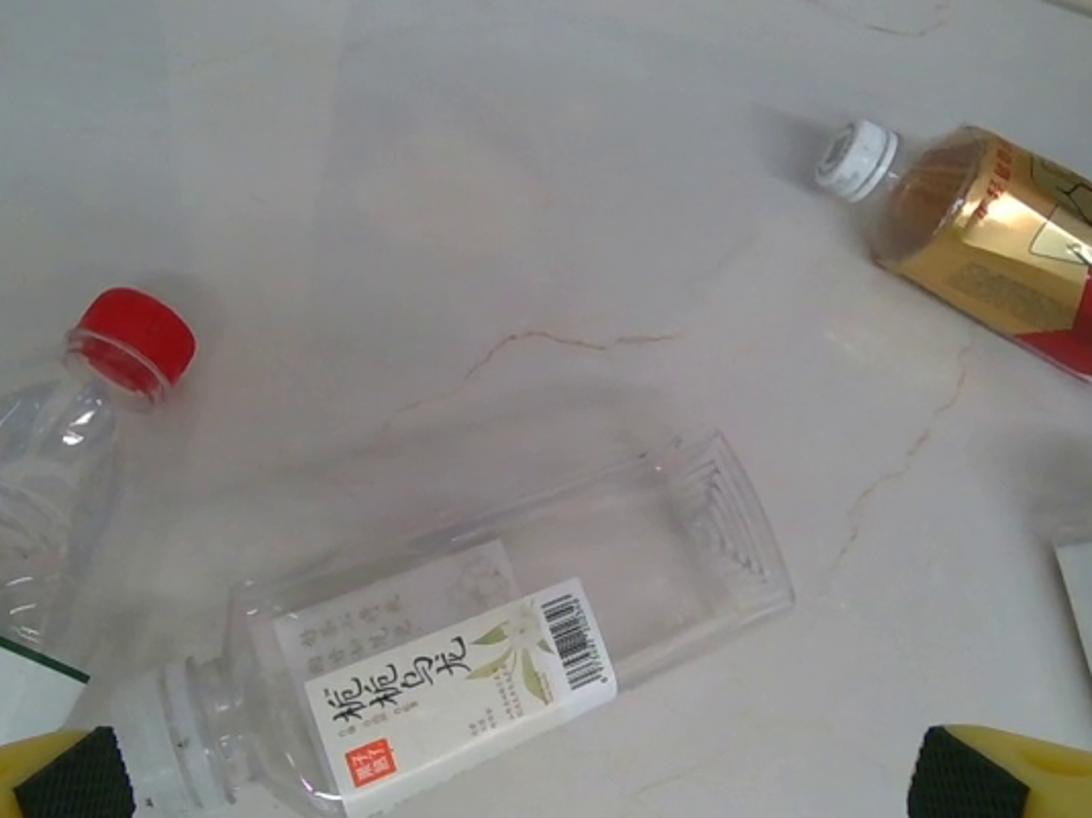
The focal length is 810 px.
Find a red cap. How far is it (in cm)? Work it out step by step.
Location: (135, 323)
Endpoints: (109, 376), (163, 304)
Span in pixels = √((163 - 109)² + (376 - 304)²) = 90 px
Actual span ≈ 2.6 cm
Distance from the camera = focal length × actual span / span in pixels = 810 × 2.6 / 90 = 23.4 cm
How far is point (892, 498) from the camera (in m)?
0.33
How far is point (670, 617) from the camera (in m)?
0.29
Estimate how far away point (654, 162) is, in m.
0.35
